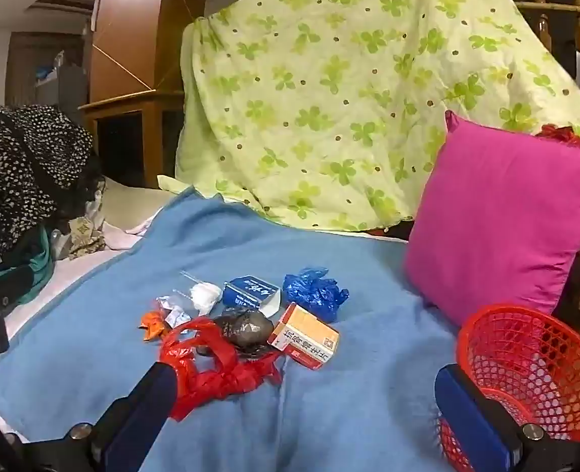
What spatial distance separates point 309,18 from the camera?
3.286 ft

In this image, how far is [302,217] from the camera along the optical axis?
1.020m

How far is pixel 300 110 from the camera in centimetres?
109.8

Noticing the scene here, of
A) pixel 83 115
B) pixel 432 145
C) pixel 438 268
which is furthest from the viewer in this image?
pixel 83 115

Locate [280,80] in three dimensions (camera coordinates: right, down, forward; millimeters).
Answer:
(-39, -597, 1085)

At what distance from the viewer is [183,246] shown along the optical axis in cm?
77.2

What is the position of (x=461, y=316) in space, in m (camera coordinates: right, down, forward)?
(0.291, 0.131, 0.457)

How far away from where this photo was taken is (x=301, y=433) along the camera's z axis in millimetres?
305

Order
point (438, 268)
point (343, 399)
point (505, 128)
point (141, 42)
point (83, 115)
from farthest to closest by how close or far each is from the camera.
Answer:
point (83, 115) > point (141, 42) > point (505, 128) > point (438, 268) > point (343, 399)

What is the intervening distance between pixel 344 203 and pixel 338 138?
0.258 m

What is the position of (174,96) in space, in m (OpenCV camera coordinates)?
(-0.472, -0.582, 1.127)

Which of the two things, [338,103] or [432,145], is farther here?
[338,103]

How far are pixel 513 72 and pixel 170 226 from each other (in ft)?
3.215

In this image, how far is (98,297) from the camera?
547 mm

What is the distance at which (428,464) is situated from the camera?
10.21 inches

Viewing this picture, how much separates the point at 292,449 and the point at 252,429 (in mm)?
52

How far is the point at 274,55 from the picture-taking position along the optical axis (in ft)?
3.501

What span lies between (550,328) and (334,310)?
1.134 feet

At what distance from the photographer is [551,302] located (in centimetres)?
32.2

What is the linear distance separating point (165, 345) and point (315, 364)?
0.206 meters

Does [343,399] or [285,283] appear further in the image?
[285,283]

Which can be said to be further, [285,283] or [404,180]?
[404,180]

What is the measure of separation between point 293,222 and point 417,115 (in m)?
0.524
